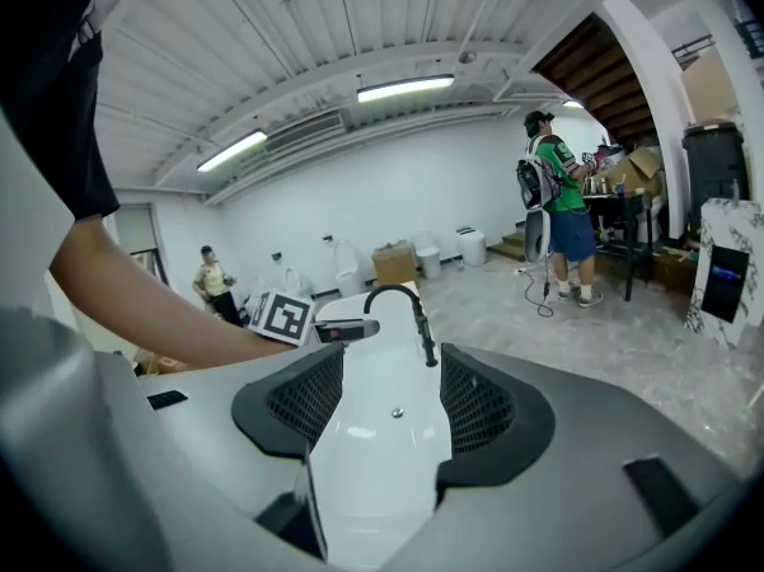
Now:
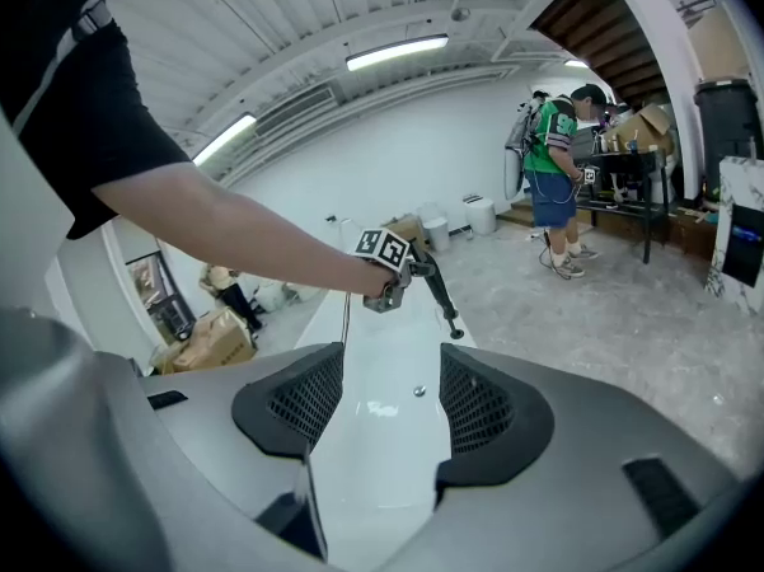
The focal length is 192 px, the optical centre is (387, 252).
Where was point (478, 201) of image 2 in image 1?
[471, 233]
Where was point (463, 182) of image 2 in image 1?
[459, 213]
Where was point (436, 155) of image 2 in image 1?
[434, 187]
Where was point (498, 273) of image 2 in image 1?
[484, 305]
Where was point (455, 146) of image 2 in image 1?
[453, 179]
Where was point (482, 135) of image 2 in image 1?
[479, 170]
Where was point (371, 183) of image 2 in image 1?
[370, 208]
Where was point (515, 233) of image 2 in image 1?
[504, 266]
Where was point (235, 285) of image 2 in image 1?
[228, 293]
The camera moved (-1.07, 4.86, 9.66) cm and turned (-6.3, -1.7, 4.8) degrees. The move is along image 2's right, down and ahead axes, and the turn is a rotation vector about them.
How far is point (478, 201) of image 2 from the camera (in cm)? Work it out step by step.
Same point in image 1: (471, 233)
Lens distortion: small
With the camera's turn undone = (471, 233) rotated by (6.3, 1.7, -4.8) degrees = (477, 203)
Parallax in y = 203 - 201 = 2 px, too small to triangulate
Estimated depth ~ 291.3 cm
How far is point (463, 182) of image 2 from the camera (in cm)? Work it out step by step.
Same point in image 1: (459, 213)
Lens distortion: small
With the camera's turn undone = (459, 213) rotated by (6.3, 1.7, -4.8) degrees = (463, 183)
Parallax in y = 183 - 182 = 1 px, too small to triangulate
Estimated depth ~ 311.7 cm
